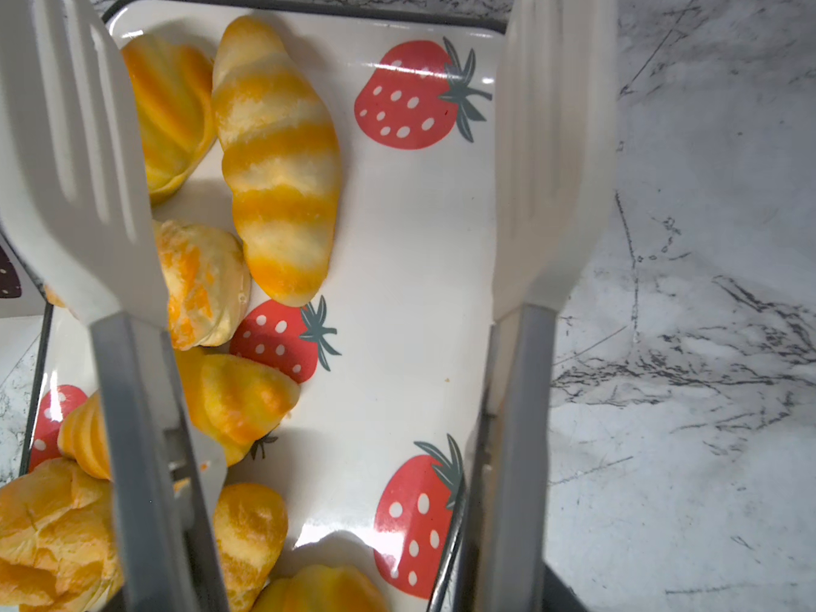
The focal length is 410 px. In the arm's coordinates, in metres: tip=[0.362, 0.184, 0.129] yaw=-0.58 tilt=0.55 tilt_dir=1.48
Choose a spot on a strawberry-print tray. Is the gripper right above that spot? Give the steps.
Strawberry-print tray: pixel (383, 348)
Going straight down, the gripper lands at: (424, 422)
Error right in the picture ≈ -0.021 m
Error up in the picture ≈ 0.034 m
Picture right, in the arm's axes = (cos(yaw), sin(yaw)) = (cos(-0.58), sin(-0.58)) = (0.836, -0.548)
Picture up, in the arm's axes = (-sin(yaw), cos(yaw)) = (0.548, 0.836)
Move = error right * picture right + error up * picture up = -0.021 * (0.836, -0.548) + 0.034 * (0.548, 0.836) = (0.001, 0.040) m
New position = tip + move = (0.362, 0.184) + (0.001, 0.040) = (0.363, 0.224) m
Length of the move = sqrt(0.001^2 + 0.040^2) = 0.040 m
Lined up (within 0.02 m)? 0.040 >= 0.02, so no
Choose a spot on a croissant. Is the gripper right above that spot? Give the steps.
Croissant: pixel (274, 123)
Going straight down, the gripper lands at: (424, 422)
Error right in the picture ≈ -0.064 m
Error up in the picture ≈ 0.130 m
Picture right, in the arm's axes = (cos(yaw), sin(yaw)) = (cos(-0.58), sin(-0.58)) = (0.836, -0.548)
Picture up, in the arm's axes = (-sin(yaw), cos(yaw)) = (0.548, 0.836)
Move = error right * picture right + error up * picture up = -0.064 * (0.836, -0.548) + 0.130 * (0.548, 0.836) = (0.018, 0.144) m
New position = tip + move = (0.362, 0.184) + (0.018, 0.144) = (0.380, 0.328) m
Length of the move = sqrt(0.018^2 + 0.144^2) = 0.145 m
Lined up (within 0.02 m)? 0.145 >= 0.02, so no
